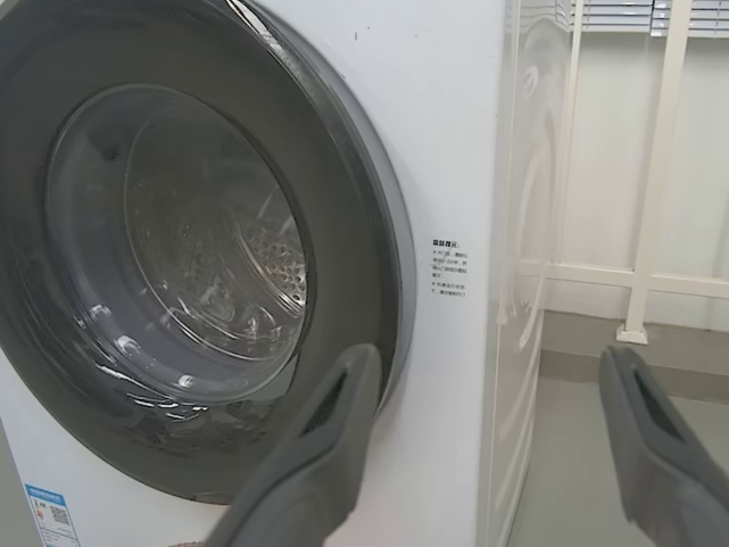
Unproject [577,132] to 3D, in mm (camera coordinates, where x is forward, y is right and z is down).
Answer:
(1164, 463, -312)

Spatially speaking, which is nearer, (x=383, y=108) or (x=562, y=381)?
(x=383, y=108)

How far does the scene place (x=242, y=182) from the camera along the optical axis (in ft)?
1.835

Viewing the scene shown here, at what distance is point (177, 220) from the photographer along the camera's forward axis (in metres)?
0.611

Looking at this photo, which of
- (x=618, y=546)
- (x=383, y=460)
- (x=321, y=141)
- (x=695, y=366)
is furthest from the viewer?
(x=695, y=366)

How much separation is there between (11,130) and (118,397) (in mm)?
267

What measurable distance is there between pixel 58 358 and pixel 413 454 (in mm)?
370

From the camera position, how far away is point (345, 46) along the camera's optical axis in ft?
1.399

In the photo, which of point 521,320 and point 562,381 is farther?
point 562,381

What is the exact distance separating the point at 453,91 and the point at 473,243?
0.379 ft

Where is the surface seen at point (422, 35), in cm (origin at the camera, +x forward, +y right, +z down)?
(40.0, 4.1, -17.2)

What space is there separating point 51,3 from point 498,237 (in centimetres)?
39.0

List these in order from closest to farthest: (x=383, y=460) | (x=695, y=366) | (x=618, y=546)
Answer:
1. (x=383, y=460)
2. (x=618, y=546)
3. (x=695, y=366)

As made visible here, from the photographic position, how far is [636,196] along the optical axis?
115.4cm

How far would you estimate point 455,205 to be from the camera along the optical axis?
427mm

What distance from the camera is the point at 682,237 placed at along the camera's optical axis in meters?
1.156

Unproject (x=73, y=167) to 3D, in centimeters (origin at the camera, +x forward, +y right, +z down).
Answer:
(59.3, -27.9, -10.3)

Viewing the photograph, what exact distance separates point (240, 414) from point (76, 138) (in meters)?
0.300

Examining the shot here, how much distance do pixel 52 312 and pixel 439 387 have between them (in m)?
0.401

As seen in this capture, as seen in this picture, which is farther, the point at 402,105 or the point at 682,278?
the point at 682,278

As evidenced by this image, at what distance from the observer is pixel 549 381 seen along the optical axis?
3.686 feet

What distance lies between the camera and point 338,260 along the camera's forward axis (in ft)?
1.424

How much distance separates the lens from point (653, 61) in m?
1.066
